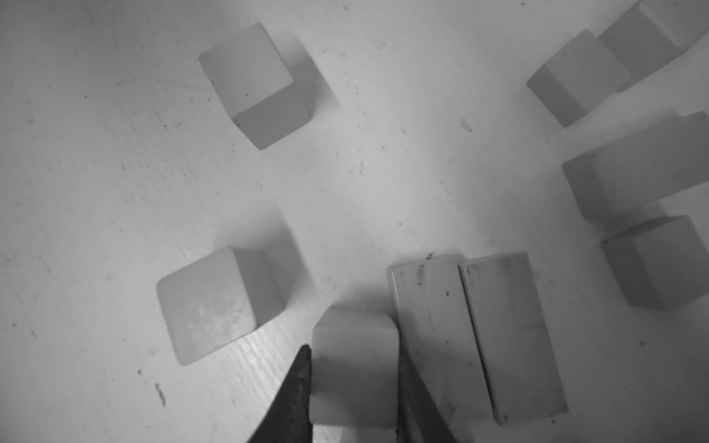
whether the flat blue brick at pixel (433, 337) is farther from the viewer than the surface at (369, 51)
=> no
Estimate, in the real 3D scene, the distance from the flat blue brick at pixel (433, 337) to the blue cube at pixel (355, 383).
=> ~39 millimeters
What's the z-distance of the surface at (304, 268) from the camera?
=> ~119 millimeters
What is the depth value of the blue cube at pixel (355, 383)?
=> ~83 millimeters
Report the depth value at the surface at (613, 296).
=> ~119 millimeters
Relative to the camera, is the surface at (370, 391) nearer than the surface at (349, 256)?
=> yes
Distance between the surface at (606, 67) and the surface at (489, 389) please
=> ~150 millimeters
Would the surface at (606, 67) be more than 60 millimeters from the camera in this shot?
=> yes
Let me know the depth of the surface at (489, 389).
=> ~103 millimeters
